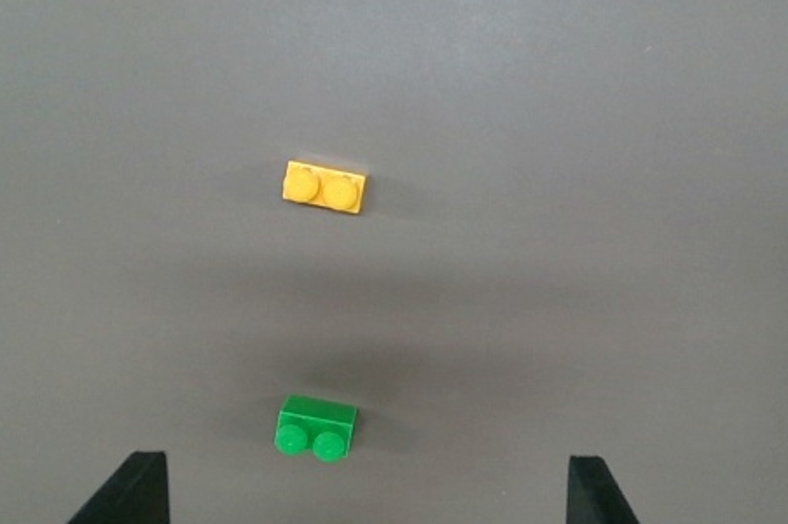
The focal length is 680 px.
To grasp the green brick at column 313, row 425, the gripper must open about 6.1 centimetres.
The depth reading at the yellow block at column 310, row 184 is 53.2 centimetres.
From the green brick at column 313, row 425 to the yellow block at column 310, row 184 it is 20.3 centimetres.
